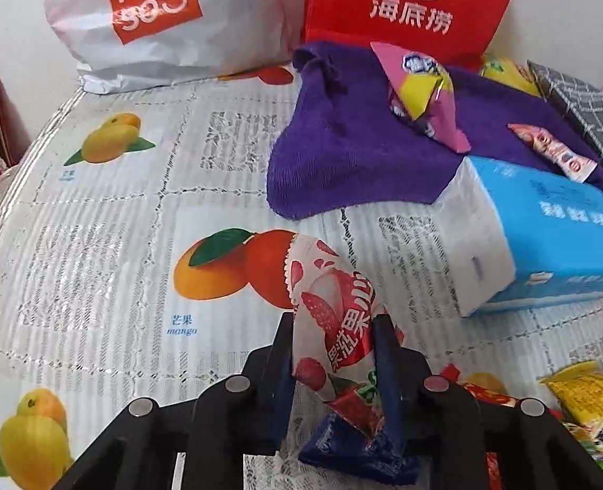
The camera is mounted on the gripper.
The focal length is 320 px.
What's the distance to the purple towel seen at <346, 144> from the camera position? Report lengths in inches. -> 7.7 inches
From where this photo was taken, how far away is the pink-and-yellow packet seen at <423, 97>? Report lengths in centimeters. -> 23.4 centimeters
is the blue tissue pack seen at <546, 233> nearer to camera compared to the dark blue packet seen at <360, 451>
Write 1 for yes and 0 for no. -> 0
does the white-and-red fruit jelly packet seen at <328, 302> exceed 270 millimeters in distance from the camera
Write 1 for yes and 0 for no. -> 0
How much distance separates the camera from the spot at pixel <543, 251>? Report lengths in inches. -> 5.3 inches
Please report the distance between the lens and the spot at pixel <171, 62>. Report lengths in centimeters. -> 27.2 centimeters
